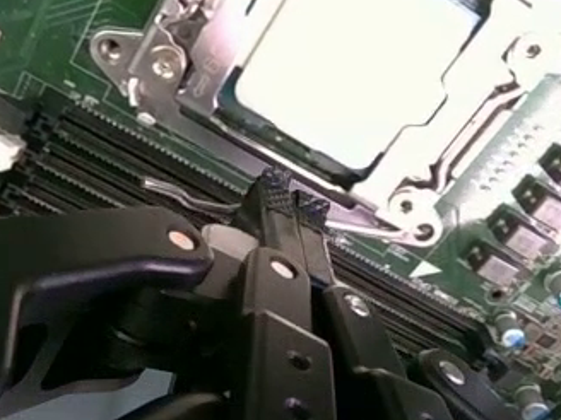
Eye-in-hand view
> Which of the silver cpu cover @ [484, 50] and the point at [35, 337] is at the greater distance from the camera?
the silver cpu cover @ [484, 50]
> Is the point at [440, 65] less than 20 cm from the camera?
yes
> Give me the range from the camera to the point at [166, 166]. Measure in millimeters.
172 mm
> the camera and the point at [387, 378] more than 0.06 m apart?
yes
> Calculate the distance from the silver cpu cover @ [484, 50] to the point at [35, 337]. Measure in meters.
0.117 m
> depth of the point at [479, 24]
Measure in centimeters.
15.6 cm
